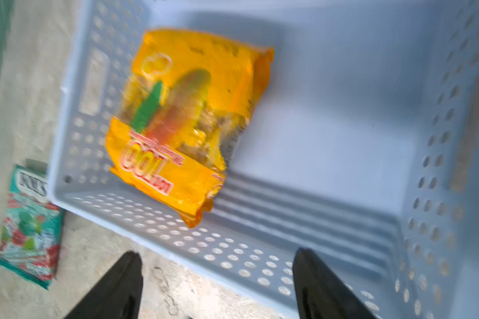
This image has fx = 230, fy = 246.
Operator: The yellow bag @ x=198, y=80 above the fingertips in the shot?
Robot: Yes.
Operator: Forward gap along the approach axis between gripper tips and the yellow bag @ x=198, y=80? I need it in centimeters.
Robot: 14.4
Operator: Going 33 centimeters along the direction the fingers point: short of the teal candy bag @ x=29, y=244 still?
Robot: No.
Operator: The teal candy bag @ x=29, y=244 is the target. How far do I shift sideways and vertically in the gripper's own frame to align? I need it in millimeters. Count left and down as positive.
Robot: (280, 167)
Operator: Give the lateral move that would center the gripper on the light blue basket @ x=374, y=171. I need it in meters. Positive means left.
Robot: -0.136
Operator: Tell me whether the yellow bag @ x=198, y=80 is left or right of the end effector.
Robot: left
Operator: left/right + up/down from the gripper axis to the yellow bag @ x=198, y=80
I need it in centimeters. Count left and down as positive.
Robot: (1.5, -6.1)
